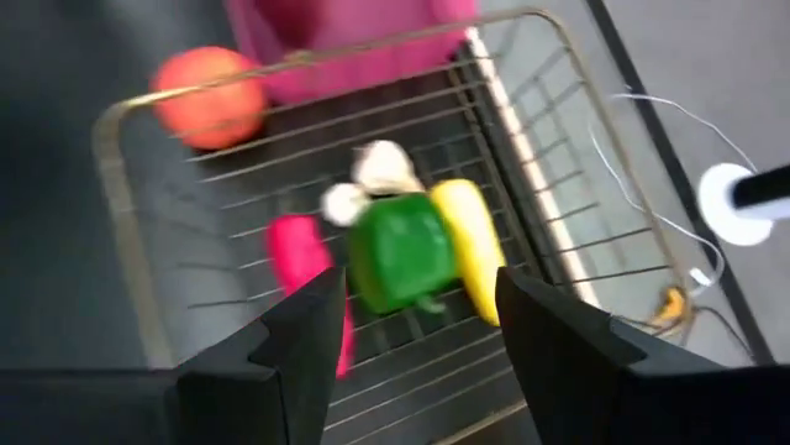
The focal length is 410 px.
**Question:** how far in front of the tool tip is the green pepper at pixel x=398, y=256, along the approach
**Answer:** 14.4 centimetres

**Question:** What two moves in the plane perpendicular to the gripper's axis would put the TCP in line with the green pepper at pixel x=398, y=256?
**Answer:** left by 0.7 centimetres, down by 6.0 centimetres

